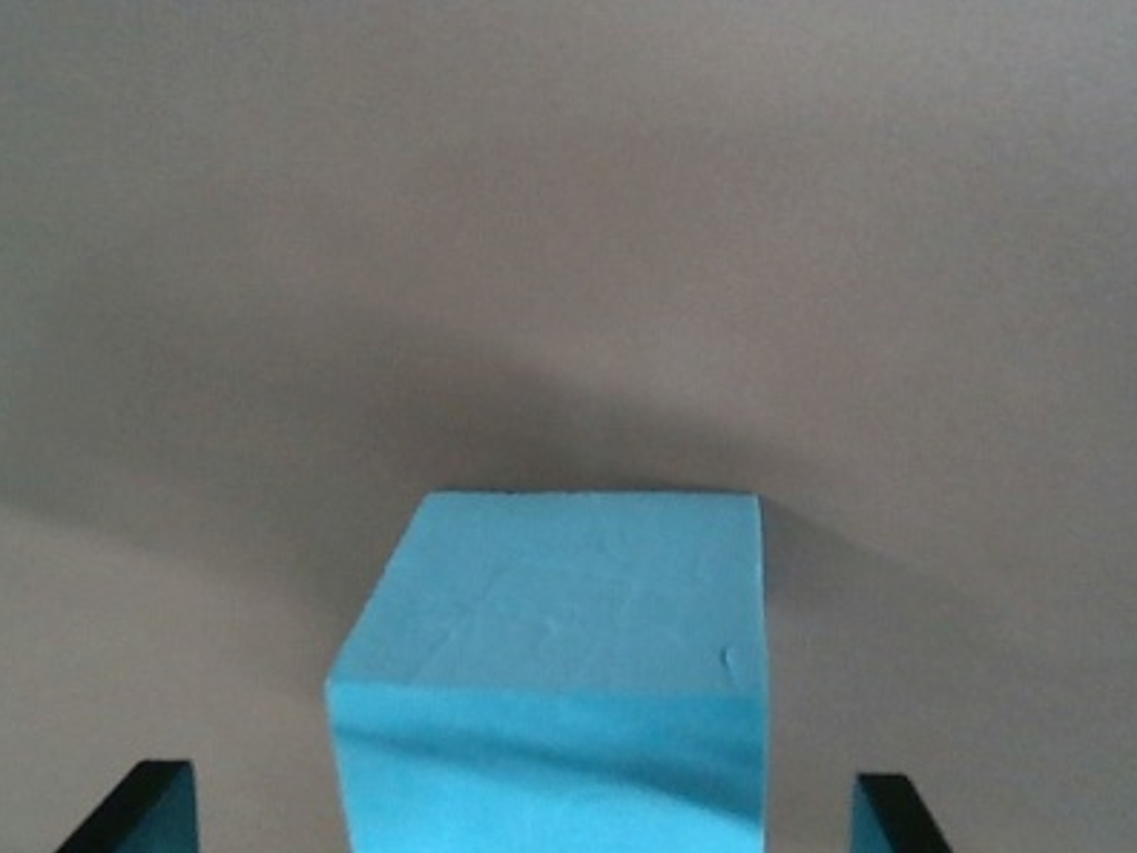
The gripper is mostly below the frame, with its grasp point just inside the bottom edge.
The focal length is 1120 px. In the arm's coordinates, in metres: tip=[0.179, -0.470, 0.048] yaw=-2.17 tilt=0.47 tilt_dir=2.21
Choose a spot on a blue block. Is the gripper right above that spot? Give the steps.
Blue block: at (544, 693)
Where the gripper would land: (524, 826)
Offset right in the picture ≈ 0.004 m
Offset up in the picture ≈ 0.028 m
Picture right, in the arm's axes = (cos(yaw), sin(yaw)) = (cos(-2.17), sin(-2.17)) = (-0.564, -0.826)
Picture up, in the arm's axes = (-sin(yaw), cos(yaw)) = (0.826, -0.564)
Move = offset right × picture right + offset up × picture up = 0.004 × (-0.564, -0.826) + 0.028 × (0.826, -0.564) = (0.021, -0.019) m
New position = tip + move = (0.179, -0.470) + (0.021, -0.019) = (0.200, -0.489) m
Length of the move = √(0.021² + (-0.019)²) = 0.028 m
Lined up (within 0.02 m)? 0.028 ≥ 0.02, so no
